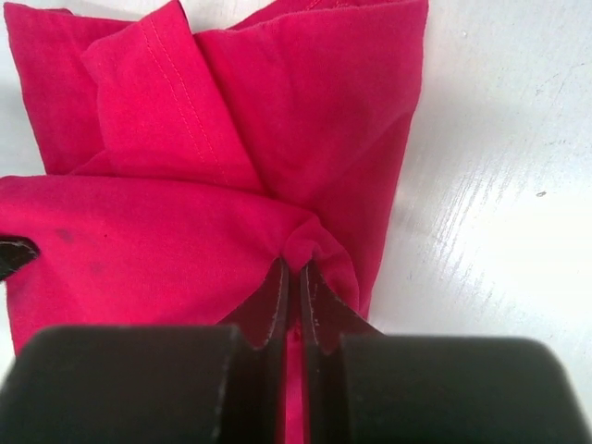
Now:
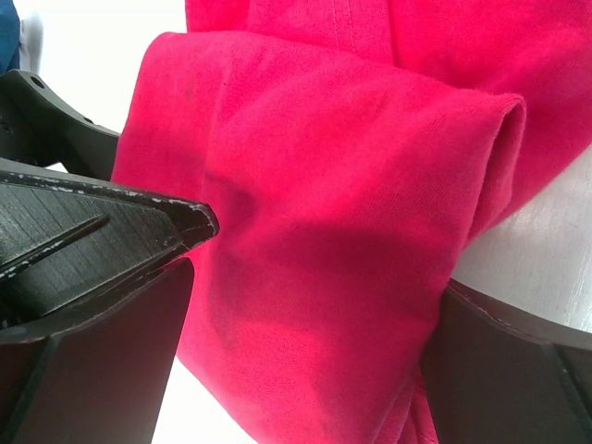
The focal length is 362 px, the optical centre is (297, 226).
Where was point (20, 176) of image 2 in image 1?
out of view
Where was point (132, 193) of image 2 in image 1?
moved
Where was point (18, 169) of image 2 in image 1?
out of view
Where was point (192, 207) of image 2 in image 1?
moved
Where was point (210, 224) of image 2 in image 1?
moved
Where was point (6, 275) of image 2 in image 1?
out of view
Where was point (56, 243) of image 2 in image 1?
out of view
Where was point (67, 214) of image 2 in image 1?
out of view
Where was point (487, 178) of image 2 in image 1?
moved
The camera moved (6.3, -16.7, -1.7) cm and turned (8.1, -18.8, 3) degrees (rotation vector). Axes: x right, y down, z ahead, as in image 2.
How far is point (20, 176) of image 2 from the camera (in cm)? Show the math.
Same point in image 1: out of view, so can't triangulate
Estimated depth ≈ 11.3 cm
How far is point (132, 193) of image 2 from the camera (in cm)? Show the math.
Same point in image 1: it moved, so can't triangulate
Estimated depth ≈ 12.2 cm
